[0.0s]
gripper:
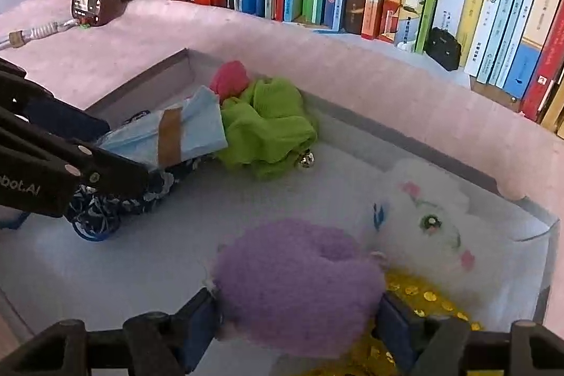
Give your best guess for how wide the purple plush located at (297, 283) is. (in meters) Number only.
0.057
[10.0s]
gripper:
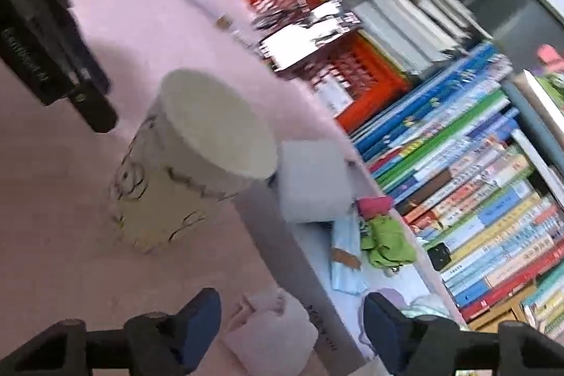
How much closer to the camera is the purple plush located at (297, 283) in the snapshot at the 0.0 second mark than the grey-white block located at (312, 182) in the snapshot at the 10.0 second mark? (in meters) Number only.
0.191
